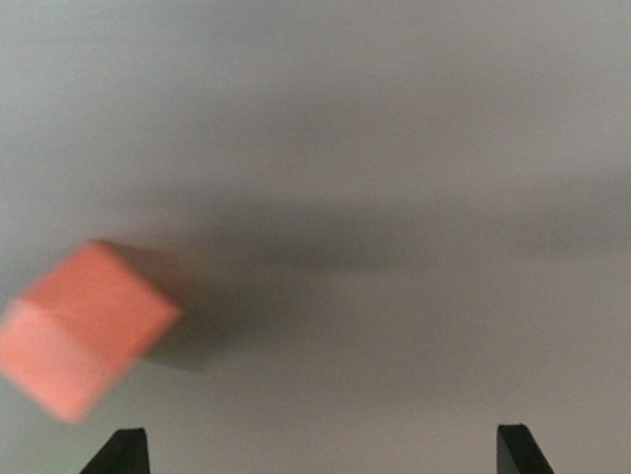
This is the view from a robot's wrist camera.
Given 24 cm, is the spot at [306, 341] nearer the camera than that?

no

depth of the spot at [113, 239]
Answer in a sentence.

The spot at [113, 239] sits 35.5 cm from the camera.

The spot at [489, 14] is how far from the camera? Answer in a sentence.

By my estimate, the spot at [489, 14] is 23.3 cm from the camera.

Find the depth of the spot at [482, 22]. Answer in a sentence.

The spot at [482, 22] sits 23.5 cm from the camera.

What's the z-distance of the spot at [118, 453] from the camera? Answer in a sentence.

The distance from the camera to the spot at [118, 453] is 13.8 cm.

